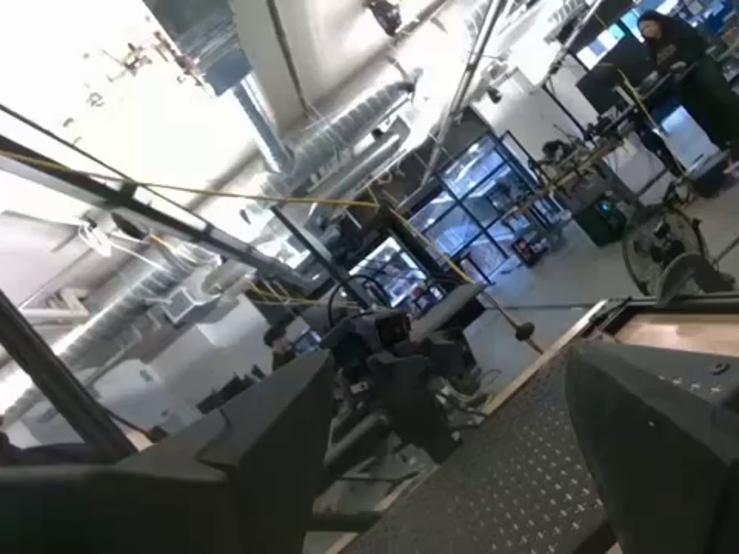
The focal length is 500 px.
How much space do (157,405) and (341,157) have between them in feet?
9.252

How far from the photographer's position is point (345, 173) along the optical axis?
5.086 m

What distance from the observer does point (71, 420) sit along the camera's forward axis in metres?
0.755

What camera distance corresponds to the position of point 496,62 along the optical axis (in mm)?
4692

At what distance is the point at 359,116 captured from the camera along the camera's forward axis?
15.673 feet

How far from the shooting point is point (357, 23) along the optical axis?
3958 millimetres

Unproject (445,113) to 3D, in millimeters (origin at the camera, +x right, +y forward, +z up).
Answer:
(749, 4820, 1595)

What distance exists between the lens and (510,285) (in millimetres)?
5156

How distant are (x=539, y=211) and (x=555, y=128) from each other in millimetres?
805

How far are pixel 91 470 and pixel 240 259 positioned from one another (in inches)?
165.25

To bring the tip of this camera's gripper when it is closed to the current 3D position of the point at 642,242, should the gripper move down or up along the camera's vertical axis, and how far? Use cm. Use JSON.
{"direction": "up", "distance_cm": 22.7}

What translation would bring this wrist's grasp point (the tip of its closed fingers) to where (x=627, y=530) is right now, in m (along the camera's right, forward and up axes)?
(0.025, -0.028, -0.023)

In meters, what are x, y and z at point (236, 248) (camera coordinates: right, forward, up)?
(-1.021, 3.952, 0.220)

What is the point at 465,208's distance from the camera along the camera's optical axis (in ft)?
16.356

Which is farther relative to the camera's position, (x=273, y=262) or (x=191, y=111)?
(x=273, y=262)

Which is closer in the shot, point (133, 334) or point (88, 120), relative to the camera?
point (88, 120)

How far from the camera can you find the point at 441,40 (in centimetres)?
475.3

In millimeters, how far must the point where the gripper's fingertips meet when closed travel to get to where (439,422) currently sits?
679

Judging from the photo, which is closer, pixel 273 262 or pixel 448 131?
pixel 273 262

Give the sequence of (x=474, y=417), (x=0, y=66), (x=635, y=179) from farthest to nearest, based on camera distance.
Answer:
1. (x=635, y=179)
2. (x=0, y=66)
3. (x=474, y=417)

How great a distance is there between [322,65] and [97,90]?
1.758m

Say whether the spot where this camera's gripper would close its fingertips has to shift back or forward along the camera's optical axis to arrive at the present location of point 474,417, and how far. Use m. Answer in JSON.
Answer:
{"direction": "forward", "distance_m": 0.702}

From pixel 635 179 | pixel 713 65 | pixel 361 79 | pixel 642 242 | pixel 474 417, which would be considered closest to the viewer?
pixel 474 417

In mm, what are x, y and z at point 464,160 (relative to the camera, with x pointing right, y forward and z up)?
(952, 4932, 1159)

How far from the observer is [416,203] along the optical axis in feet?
16.675

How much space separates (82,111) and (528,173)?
12.055ft

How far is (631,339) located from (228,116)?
383.0cm
